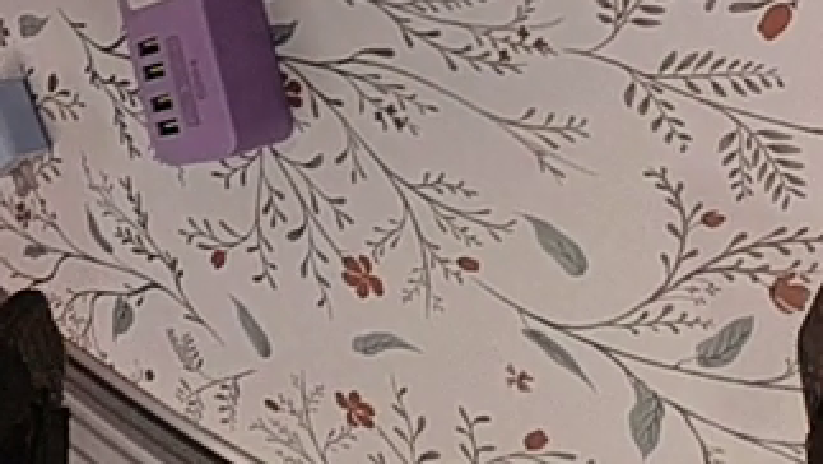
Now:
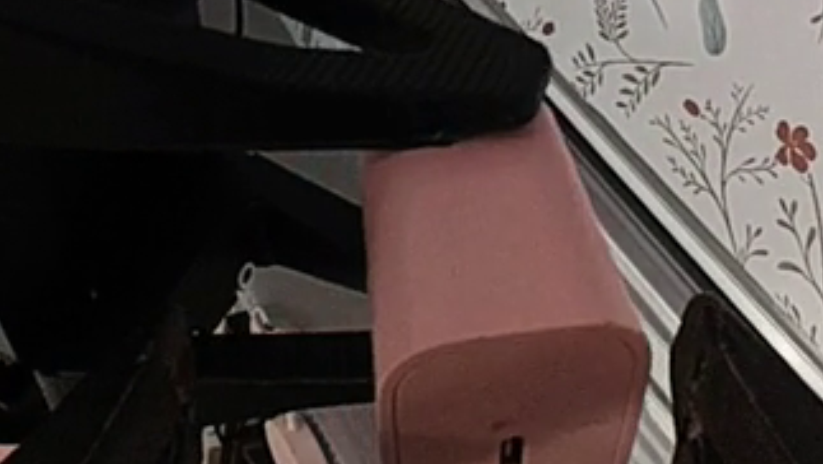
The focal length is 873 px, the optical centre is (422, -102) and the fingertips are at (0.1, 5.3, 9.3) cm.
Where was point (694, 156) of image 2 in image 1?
[293, 444]
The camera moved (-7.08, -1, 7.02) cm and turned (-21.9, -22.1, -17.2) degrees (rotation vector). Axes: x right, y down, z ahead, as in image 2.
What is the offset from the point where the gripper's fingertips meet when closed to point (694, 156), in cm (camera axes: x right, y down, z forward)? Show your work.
In image 1: (293, 444)
Lens distortion: too large to triangulate
Estimated depth ≈ 32.2 cm
Right of the camera ≈ 10.7 cm
Down from the camera ≈ 10.2 cm
From the fingertips = (right, down, depth) − fingertips = (10.7, 10.2, 32.2) − (0.1, 5.3, 9.3) = (10.6, 4.9, 22.9) cm
Between the fingers? no
